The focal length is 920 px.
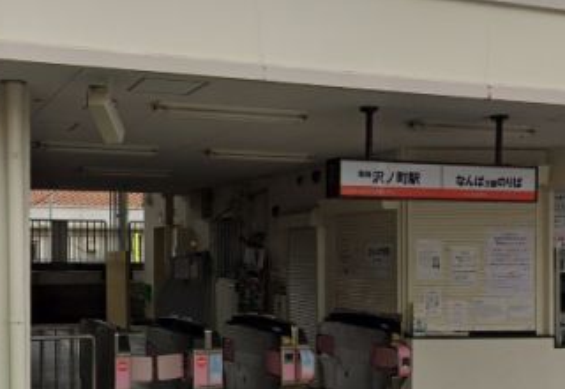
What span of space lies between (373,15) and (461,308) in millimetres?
4371

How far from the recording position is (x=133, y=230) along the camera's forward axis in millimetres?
26294

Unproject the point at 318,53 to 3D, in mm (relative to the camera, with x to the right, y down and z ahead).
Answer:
(244, -936, 6158)

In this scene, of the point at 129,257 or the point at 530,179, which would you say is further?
the point at 129,257

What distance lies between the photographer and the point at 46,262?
67.7 feet

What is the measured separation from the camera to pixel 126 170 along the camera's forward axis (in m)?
12.9

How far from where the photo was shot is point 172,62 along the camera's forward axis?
577 cm

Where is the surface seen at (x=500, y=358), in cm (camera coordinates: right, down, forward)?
(232, 174, 957)

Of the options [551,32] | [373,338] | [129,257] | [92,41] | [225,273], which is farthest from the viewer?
[129,257]

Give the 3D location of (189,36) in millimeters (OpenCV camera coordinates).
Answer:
(-576, -990, 5869)

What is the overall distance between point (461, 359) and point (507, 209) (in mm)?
1695

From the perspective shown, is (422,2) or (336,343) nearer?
(422,2)

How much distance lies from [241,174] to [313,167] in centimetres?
193

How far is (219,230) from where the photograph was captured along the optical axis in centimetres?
1551

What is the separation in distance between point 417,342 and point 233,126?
310cm

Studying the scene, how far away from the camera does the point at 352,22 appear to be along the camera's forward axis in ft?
20.5

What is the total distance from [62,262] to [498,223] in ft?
44.1

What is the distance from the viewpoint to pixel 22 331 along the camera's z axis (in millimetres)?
6239

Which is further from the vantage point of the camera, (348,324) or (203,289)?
(203,289)

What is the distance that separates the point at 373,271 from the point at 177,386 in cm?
254

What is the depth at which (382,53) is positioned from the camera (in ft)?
20.8

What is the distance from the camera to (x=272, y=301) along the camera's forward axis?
521 inches

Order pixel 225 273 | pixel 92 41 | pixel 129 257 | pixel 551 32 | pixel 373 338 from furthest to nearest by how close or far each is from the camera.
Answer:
pixel 129 257
pixel 225 273
pixel 373 338
pixel 551 32
pixel 92 41
